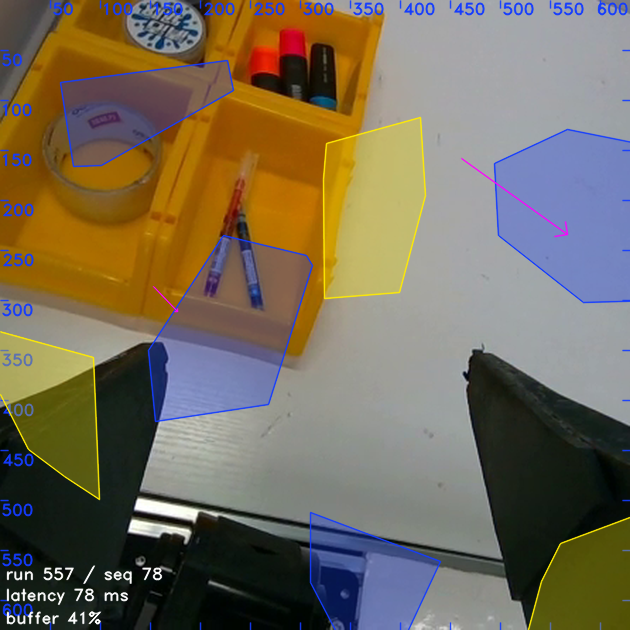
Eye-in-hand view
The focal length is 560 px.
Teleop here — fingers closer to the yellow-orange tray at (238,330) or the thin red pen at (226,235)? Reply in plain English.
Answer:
Should be the yellow-orange tray.
